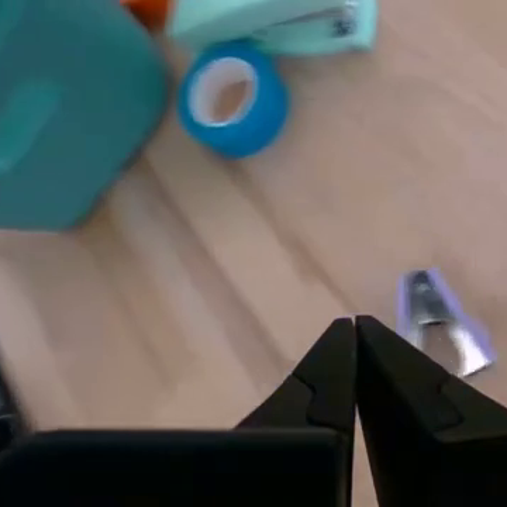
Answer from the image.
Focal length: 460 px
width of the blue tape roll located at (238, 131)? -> 6.5cm
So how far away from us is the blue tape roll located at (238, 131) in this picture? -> 25.5cm
